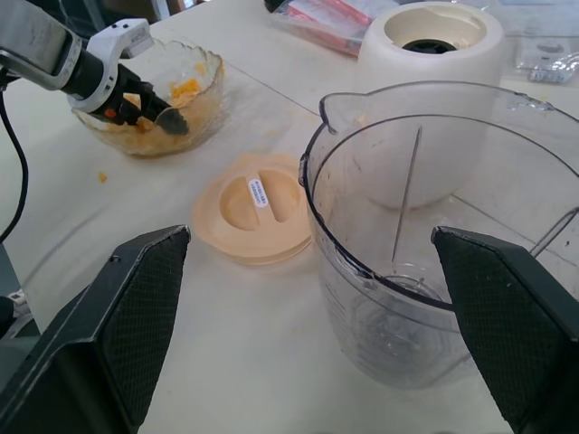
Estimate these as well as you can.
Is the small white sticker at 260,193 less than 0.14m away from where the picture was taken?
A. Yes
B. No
B
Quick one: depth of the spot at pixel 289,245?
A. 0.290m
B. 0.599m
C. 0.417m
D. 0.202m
A
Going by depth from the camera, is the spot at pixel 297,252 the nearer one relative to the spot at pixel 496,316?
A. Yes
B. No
B
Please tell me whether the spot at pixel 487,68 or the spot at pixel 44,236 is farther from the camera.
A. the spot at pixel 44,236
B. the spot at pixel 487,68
A
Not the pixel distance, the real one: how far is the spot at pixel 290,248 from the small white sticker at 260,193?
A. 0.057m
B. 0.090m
A
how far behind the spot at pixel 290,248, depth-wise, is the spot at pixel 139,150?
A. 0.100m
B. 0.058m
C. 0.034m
A
